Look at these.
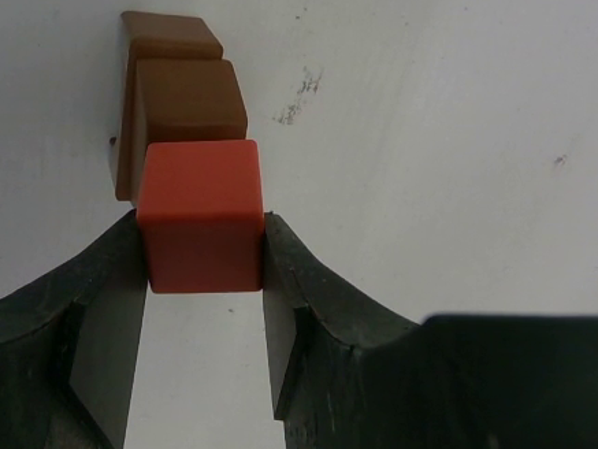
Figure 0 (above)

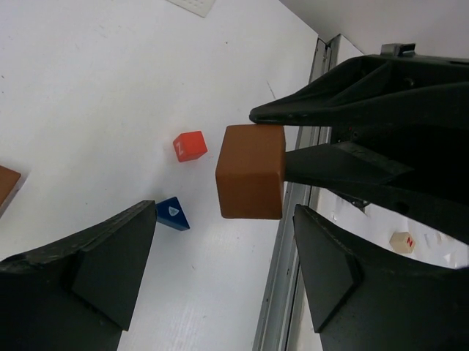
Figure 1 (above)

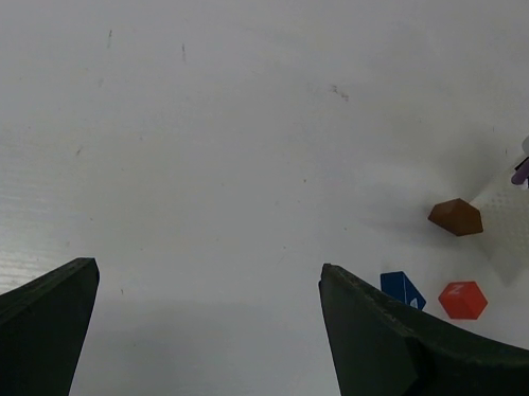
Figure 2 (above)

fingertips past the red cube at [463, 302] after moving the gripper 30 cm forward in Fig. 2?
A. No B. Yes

B

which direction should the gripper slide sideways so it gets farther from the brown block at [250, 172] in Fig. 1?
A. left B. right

A

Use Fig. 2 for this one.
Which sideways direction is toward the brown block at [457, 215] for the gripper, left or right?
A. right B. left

A

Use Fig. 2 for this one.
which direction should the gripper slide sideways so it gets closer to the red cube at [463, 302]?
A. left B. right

B

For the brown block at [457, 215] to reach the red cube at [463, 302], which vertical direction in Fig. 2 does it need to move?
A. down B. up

A

